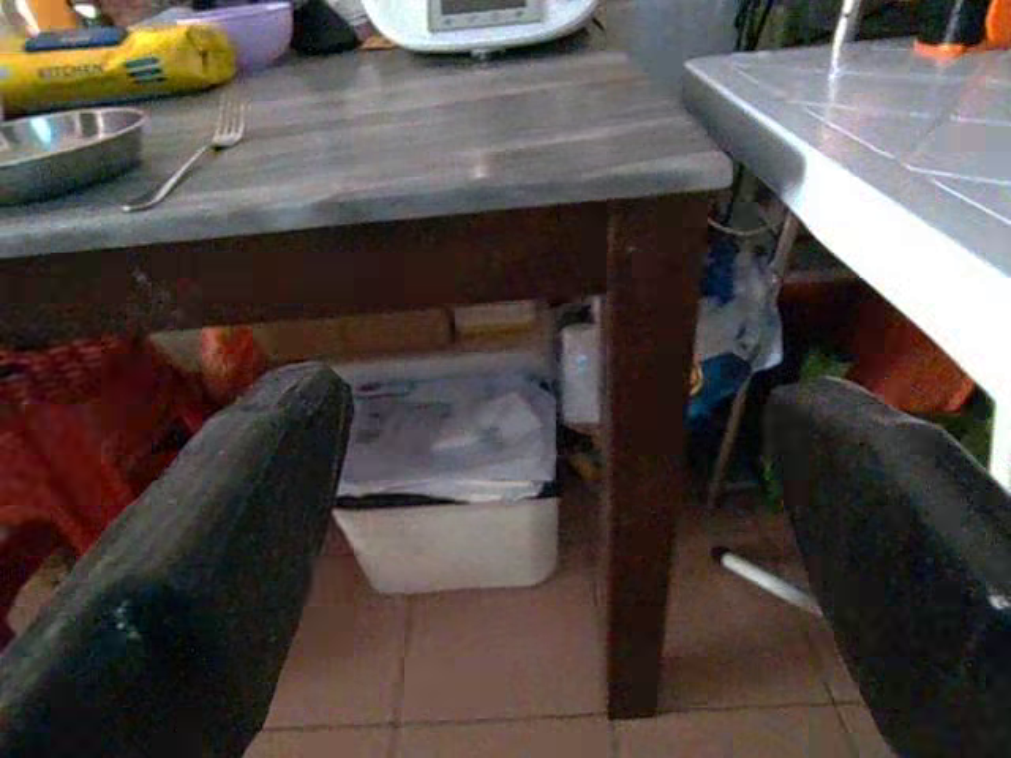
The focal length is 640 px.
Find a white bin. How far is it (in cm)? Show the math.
Location: (454, 545)
Opposite edges: (355, 552), (557, 541)
Size in the image = √((557 − 355)² + (552 − 541)²) = 202 px
Physical size ≈ 29.8 cm
Depth = focal length × physical size ÷ size in the image = 640 × 29.8 ÷ 202 = 94.4 cm
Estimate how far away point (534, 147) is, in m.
0.43
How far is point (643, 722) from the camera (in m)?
0.82
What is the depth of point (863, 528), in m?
0.08
